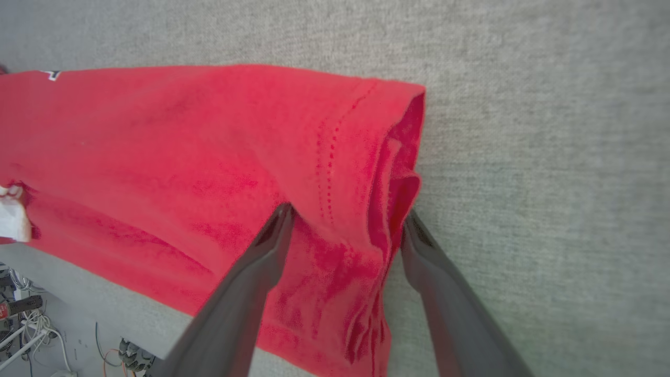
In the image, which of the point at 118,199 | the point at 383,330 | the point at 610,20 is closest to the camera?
the point at 610,20

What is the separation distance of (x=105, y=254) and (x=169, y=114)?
0.119 meters

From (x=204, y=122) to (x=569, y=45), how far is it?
0.439ft

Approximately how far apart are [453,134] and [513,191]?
0.026 m

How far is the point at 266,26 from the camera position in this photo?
10.7cm

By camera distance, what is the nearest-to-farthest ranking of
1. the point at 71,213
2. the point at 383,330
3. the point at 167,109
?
1. the point at 383,330
2. the point at 167,109
3. the point at 71,213

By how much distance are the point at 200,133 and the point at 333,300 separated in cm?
9.4

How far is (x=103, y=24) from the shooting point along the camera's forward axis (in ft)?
0.495

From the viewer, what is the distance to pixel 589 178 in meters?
0.073

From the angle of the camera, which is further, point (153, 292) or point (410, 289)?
point (153, 292)

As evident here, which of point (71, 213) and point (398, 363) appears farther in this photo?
point (71, 213)

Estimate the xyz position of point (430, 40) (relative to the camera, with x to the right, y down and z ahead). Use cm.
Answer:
(3.2, -4.9, 8.4)

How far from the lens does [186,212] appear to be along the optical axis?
0.425ft

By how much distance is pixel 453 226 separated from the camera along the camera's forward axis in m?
0.089

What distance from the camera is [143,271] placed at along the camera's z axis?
0.158m

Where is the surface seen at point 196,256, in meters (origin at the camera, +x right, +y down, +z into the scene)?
(-0.071, 0.036, 0.134)

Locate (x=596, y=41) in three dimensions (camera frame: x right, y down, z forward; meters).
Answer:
(0.075, -0.042, 0.068)

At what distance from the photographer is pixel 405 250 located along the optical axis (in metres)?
0.088

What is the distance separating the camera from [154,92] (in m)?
0.123

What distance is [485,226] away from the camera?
8.5cm

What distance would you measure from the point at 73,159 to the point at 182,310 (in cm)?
12.0

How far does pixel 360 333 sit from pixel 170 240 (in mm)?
111

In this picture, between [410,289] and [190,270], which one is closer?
[410,289]
